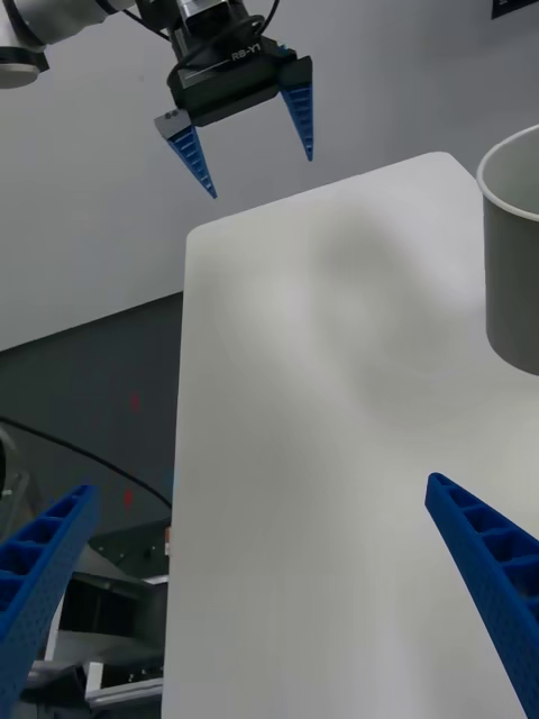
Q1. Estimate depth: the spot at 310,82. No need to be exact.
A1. 443mm

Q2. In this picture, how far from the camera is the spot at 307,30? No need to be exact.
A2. 1449mm

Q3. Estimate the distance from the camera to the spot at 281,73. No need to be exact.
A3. 444mm

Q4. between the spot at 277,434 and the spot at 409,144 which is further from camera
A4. The spot at 409,144

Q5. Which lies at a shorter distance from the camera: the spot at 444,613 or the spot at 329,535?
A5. The spot at 444,613

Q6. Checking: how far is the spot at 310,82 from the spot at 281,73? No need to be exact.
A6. 31mm

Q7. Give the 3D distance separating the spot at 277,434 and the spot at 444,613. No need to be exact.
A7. 269mm

